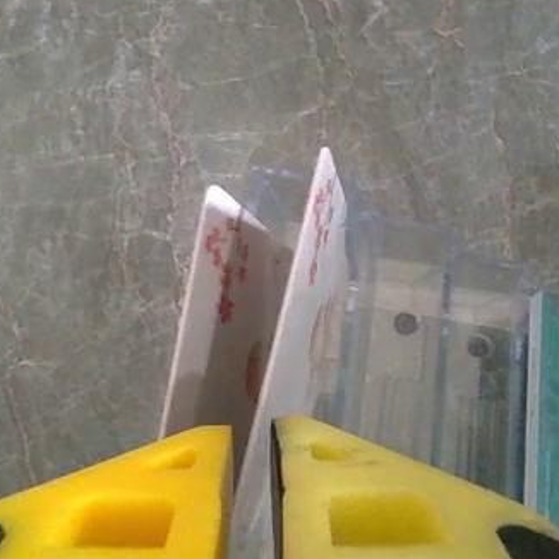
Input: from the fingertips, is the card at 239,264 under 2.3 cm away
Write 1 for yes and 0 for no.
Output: 0
